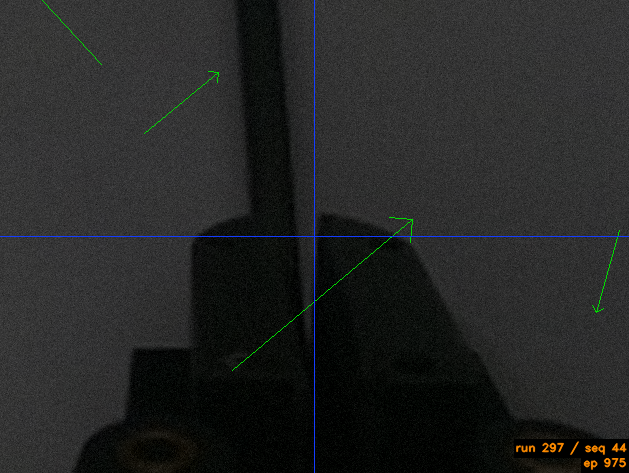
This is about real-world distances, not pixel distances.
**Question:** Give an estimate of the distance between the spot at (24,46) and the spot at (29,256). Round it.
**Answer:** 3 cm

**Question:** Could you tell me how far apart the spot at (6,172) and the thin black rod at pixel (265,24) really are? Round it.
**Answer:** 4 cm

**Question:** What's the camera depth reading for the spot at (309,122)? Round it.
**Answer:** 13 cm

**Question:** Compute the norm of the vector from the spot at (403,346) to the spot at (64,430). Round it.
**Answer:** 5 cm

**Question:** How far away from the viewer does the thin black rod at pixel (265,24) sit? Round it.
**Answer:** 13 cm

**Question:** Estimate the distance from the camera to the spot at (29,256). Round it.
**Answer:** 12 cm

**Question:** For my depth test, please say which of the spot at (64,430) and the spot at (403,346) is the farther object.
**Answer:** the spot at (64,430)

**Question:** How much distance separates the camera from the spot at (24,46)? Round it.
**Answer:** 13 cm

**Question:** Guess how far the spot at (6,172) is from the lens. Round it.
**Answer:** 12 cm

